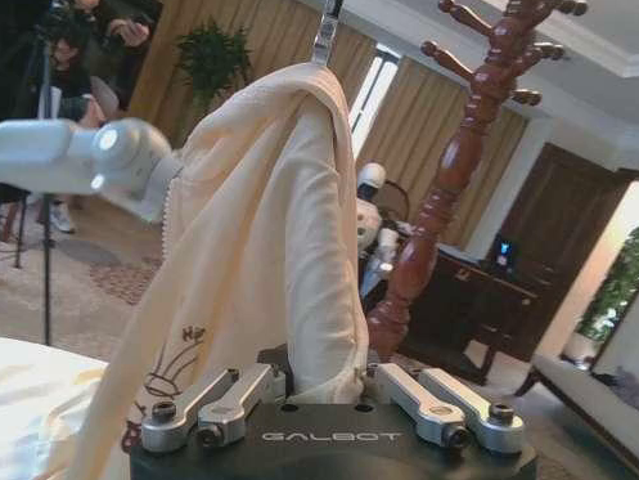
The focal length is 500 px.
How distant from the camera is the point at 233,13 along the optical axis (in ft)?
15.186

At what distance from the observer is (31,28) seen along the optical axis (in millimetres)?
1618

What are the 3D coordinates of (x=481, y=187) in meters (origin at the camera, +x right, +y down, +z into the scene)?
(1.629, -0.531, 5.182)

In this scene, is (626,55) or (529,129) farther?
(529,129)

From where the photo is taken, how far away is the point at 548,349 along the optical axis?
5168 mm

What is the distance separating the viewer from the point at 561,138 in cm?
479.0

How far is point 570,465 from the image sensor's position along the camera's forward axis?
307.4 cm

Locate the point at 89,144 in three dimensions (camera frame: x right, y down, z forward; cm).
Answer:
(-28.2, -11.7, 60.0)

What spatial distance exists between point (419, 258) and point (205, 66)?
3.768 m

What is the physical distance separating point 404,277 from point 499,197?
4.389 metres

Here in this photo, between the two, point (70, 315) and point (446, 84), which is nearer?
point (70, 315)

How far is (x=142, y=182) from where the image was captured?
0.597 metres

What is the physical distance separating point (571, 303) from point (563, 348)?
1.601 ft

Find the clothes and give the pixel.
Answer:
[257, 228]

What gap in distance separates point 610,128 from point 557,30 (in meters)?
1.684

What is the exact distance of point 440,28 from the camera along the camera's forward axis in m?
4.367

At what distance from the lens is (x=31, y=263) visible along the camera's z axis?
7.792ft

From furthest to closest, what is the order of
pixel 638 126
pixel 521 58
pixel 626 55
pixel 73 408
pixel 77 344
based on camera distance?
1. pixel 638 126
2. pixel 626 55
3. pixel 77 344
4. pixel 521 58
5. pixel 73 408
